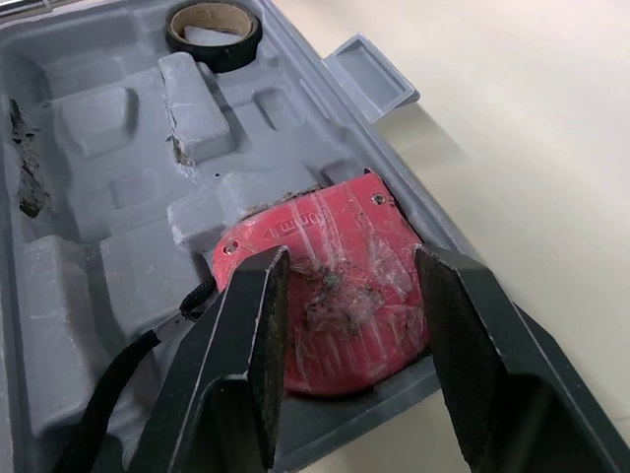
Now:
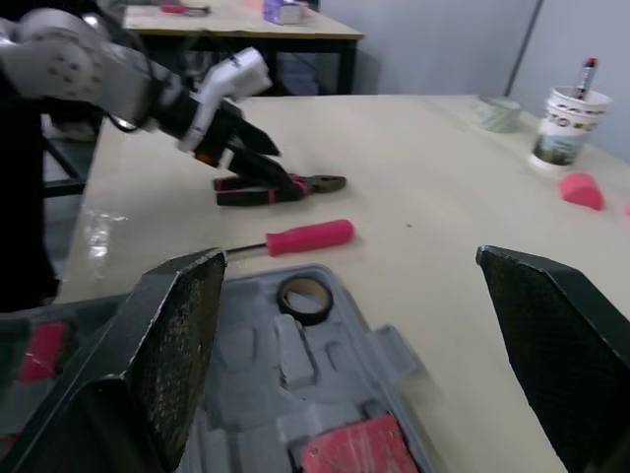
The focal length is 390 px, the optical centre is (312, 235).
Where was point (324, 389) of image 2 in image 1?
[253, 156]
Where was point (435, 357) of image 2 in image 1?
[443, 86]
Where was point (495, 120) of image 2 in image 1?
out of view
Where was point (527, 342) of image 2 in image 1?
on the gripper
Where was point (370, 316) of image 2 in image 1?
[329, 45]
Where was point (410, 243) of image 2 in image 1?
out of view
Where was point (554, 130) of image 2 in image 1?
out of view
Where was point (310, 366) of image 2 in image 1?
[224, 121]
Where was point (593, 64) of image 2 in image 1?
out of view
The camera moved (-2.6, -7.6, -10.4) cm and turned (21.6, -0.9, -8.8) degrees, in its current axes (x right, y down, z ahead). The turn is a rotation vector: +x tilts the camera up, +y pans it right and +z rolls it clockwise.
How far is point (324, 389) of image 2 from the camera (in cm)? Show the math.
Same point in image 1: (253, 156)
Lens distortion: small
Without the rotation = (253, 156) rotated by (-21.6, 0.9, 8.8) degrees = (261, 297)
Shift in y = 297 - 389 = -92 px
Pixels from centre = 297 - 235 = 62 px
Depth = (focal length * move down - pixels from centre * move ahead) / shift = (390 * (-7.6) - 62 * (-10.4)) / (-92) = (-2964 - (-644.8)) / (-92) = -2319.2 / (-92) = 25.2 cm
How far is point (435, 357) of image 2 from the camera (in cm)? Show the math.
Same point in image 1: (443, 86)
Lens distortion: small
Without the rotation = (443, 86) rotated by (-21.6, 0.9, 8.8) degrees = (451, 259)
Shift in y = 259 - 357 = -98 px
Pixels from centre = 259 - 235 = 24 px
Depth = (focal length * move down - pixels from centre * move ahead) / shift = (390 * (-7.6) - 24 * (-10.4)) / (-98) = (-2964 - (-249.6)) / (-98) = -2714.4 / (-98) = 27.7 cm
